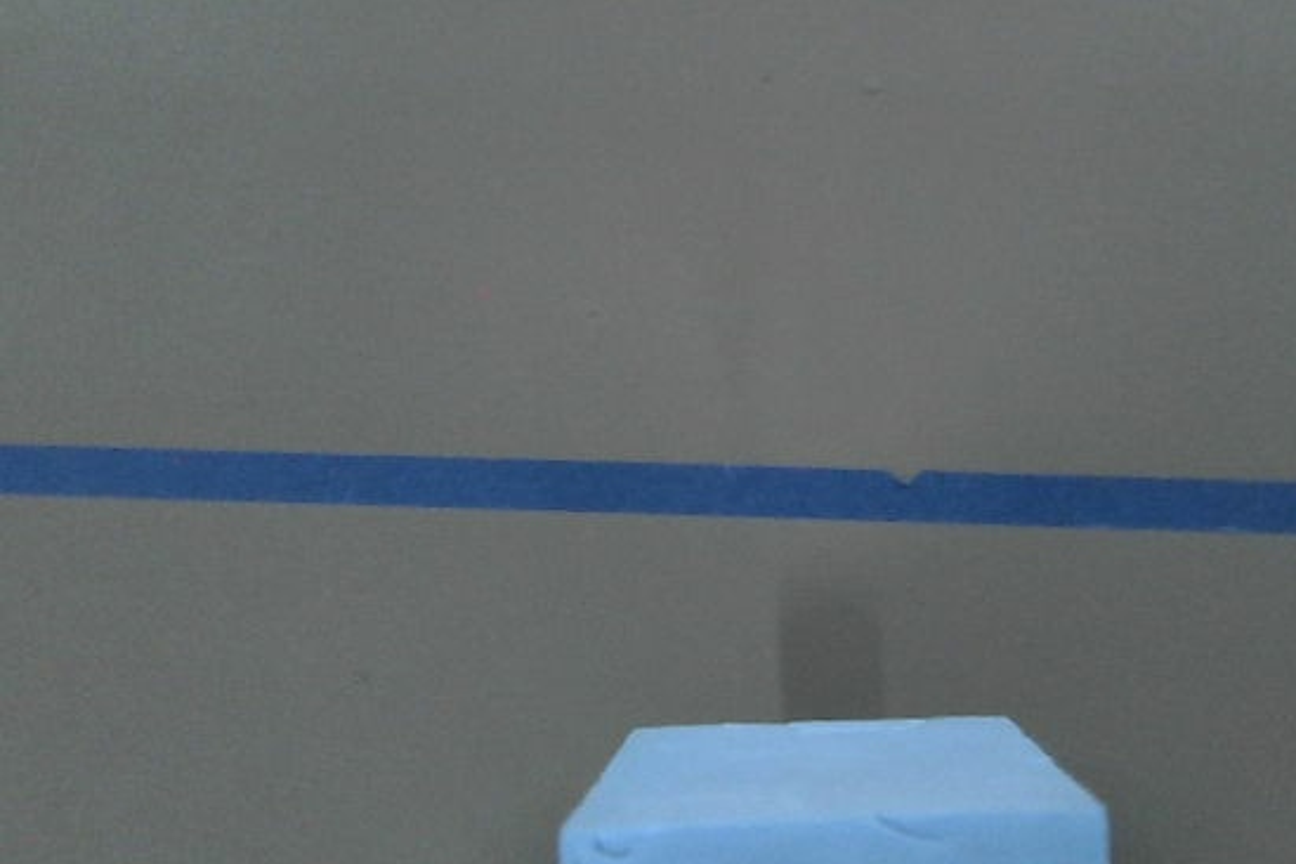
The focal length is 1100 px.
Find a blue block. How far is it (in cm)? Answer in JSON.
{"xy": [827, 848], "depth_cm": 13.4}
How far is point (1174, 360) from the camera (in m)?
0.214
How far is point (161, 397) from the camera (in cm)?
22.1
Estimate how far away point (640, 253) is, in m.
0.220
